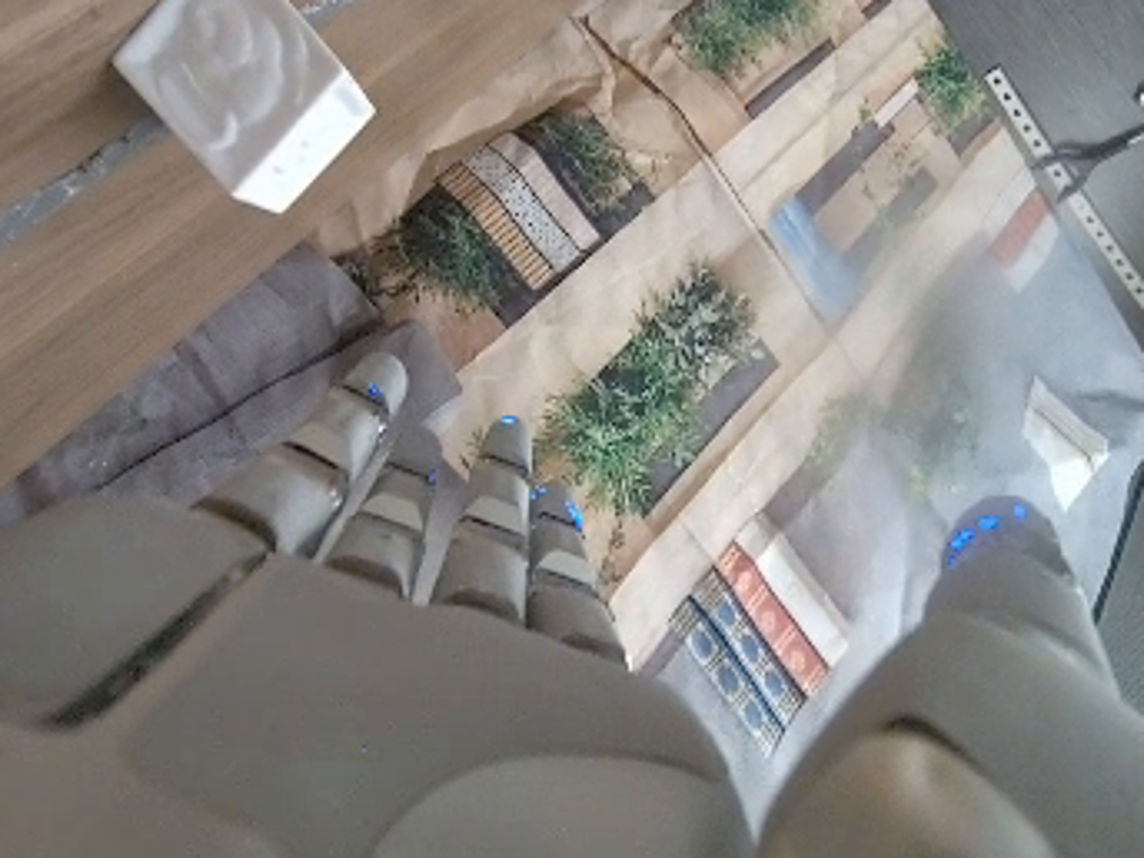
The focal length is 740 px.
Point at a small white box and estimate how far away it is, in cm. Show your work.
Position in the image: (231, 64)
Opposite edges: (183, 137), (305, 24)
Size in pixels = sqrt((305 - 183)^2 + (137 - 24)^2) = 166 px
Real size: about 5.0 cm
Distance = focal length * real size / size in pixels = 740 * 5.0 / 166 = 22.3 cm
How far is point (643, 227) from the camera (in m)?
0.661
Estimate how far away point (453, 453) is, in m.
0.549
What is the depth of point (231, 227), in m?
0.417
